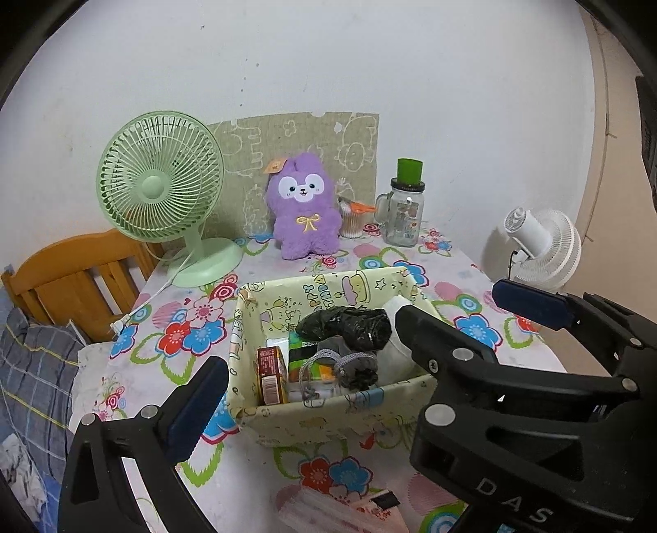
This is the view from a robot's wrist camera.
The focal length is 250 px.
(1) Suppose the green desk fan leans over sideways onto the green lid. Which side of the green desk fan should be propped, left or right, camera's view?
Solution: right
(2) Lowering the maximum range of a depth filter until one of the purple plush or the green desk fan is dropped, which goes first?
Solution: the purple plush
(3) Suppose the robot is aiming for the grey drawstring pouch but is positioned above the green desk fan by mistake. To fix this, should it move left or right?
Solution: right
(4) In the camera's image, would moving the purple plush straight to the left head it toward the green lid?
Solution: no
